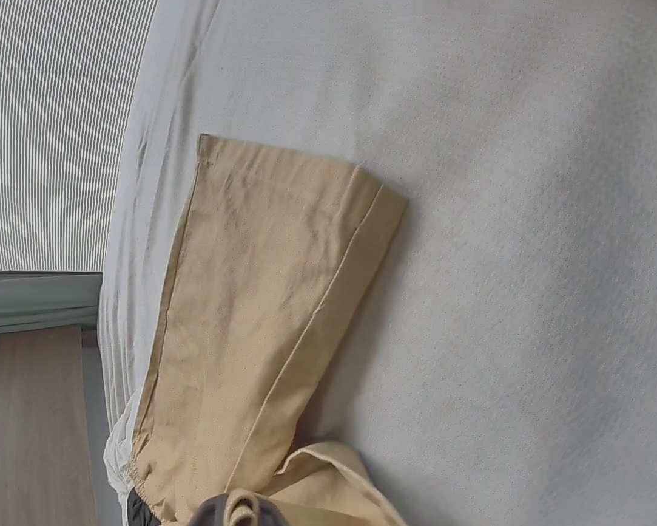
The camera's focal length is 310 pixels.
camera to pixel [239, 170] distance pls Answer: About 0.221 meters.
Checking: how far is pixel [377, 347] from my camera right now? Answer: About 0.133 meters.
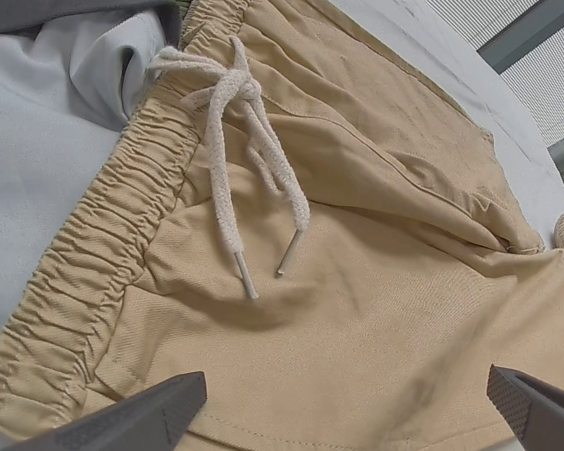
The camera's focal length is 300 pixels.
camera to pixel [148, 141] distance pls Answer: About 0.122 meters.
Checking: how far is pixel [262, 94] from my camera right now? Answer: About 0.150 meters.
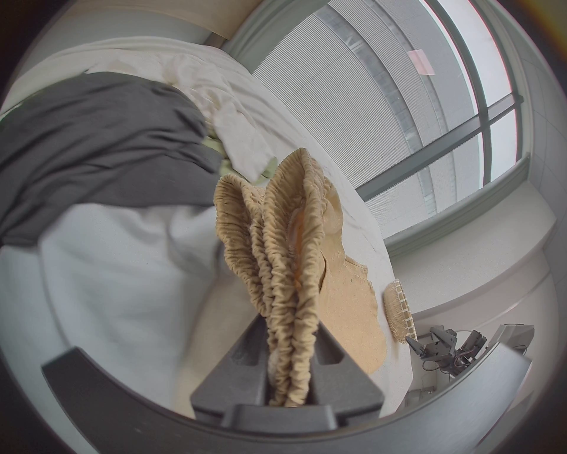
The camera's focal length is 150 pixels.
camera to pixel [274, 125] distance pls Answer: About 0.419 meters.
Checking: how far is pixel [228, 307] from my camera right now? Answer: About 0.115 meters.
